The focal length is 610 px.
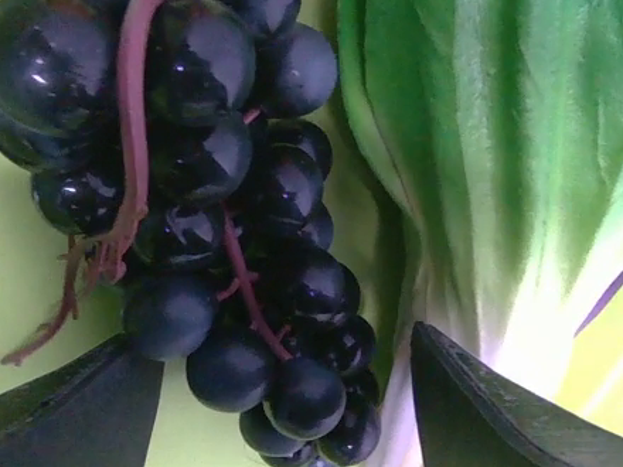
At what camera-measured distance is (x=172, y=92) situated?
0.086 meters

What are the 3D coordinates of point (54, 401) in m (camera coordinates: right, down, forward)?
(-0.039, 0.025, 0.090)

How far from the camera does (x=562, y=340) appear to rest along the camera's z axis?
5.63 inches

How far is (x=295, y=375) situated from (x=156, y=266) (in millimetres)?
33

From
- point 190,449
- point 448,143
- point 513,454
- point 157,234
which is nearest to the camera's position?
point 513,454

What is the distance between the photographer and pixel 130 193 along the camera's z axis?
92 millimetres

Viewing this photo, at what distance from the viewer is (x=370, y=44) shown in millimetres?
129

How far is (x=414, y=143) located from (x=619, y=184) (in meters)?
0.041

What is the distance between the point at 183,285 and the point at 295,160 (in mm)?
30

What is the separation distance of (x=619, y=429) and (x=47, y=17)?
0.192 meters

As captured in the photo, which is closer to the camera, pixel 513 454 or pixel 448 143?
pixel 513 454

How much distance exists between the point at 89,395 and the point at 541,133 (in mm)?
93

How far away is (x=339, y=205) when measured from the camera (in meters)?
0.162

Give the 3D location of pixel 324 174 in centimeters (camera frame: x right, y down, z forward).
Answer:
(0.3, -1.2, 12.4)

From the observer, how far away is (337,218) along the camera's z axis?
16.3cm

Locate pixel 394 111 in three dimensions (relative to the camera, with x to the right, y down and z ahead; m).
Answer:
(0.017, -0.026, 0.130)

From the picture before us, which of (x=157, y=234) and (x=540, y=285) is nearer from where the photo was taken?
(x=157, y=234)

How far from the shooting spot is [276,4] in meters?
0.098

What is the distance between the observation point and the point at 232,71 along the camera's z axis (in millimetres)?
88

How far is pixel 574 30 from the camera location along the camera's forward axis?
0.349 ft

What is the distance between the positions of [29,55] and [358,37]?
0.238 ft

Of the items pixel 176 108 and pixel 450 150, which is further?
pixel 450 150

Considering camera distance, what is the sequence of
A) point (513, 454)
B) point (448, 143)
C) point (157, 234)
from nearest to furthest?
point (513, 454) < point (157, 234) < point (448, 143)
